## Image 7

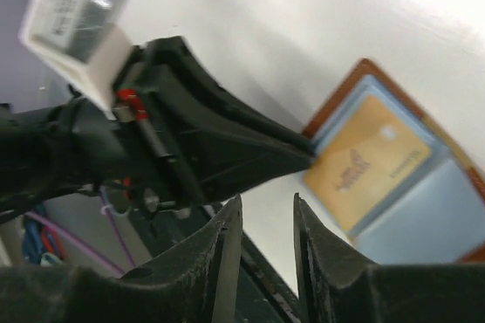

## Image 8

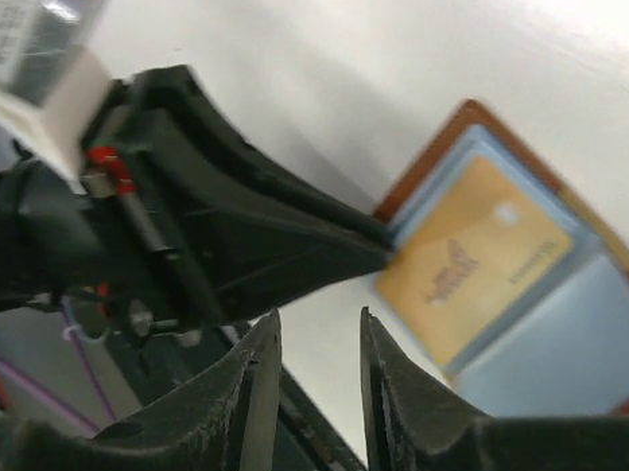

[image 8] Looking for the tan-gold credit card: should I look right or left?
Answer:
Right
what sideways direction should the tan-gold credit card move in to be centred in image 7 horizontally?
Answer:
Left
